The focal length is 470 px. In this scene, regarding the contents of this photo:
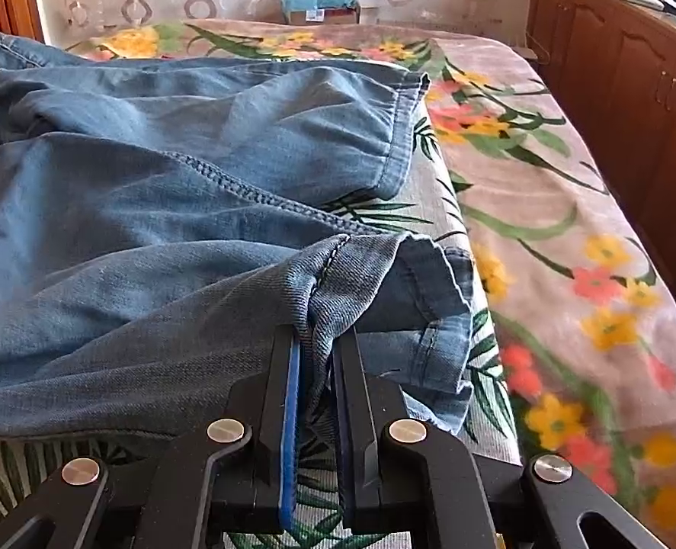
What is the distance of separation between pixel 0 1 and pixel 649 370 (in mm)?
1713

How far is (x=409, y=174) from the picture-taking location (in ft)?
0.984

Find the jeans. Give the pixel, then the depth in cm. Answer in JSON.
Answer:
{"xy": [51, 235], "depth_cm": 23.3}

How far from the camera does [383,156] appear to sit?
0.965 ft

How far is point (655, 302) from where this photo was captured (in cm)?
54.9

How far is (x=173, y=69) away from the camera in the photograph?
1.320 feet

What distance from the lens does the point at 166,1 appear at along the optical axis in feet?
5.866

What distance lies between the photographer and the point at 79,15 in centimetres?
179.7

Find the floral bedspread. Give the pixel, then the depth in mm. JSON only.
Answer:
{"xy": [562, 251], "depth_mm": 627}

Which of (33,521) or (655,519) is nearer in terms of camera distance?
(33,521)

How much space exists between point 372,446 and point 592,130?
173.3cm

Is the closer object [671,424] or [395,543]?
[395,543]

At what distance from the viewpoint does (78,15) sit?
70.74 inches

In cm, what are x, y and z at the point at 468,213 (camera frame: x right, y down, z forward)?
(19.7, -8.9, 69.1)

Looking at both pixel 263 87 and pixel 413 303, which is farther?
pixel 263 87

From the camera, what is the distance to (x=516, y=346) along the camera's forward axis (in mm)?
512

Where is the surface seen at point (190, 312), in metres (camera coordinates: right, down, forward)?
(-0.045, 0.012, 0.141)

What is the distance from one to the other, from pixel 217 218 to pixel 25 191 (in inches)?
5.30

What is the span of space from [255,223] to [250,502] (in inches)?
7.26
